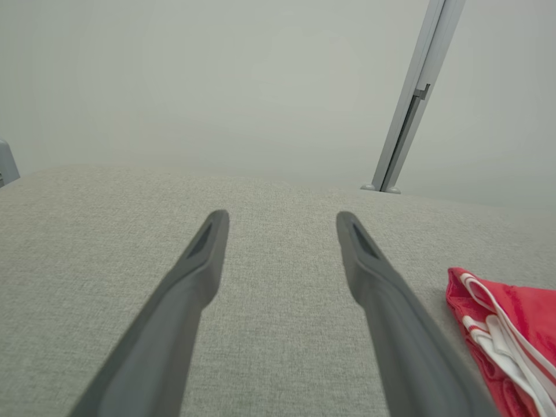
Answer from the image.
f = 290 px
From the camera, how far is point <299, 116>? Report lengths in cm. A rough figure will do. Approximately 66 centimeters.
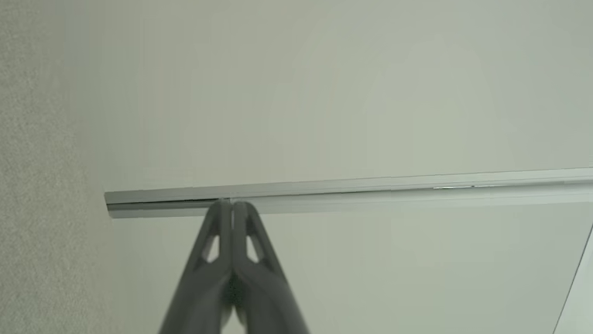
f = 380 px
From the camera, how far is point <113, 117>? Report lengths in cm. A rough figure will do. Approximately 59 centimeters.
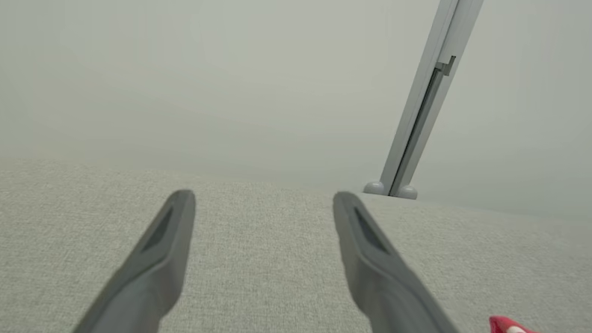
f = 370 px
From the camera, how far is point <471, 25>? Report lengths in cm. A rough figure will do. Approximately 64 centimeters.
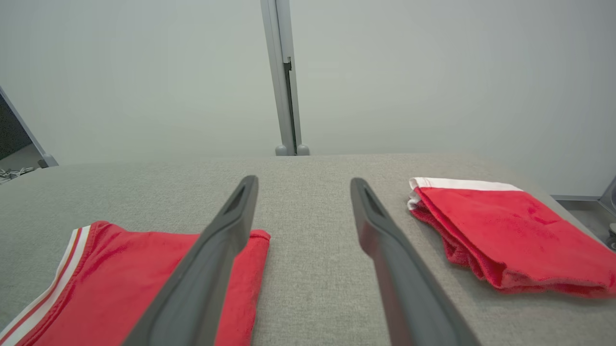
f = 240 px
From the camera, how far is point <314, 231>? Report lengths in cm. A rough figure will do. Approximately 28 centimeters.
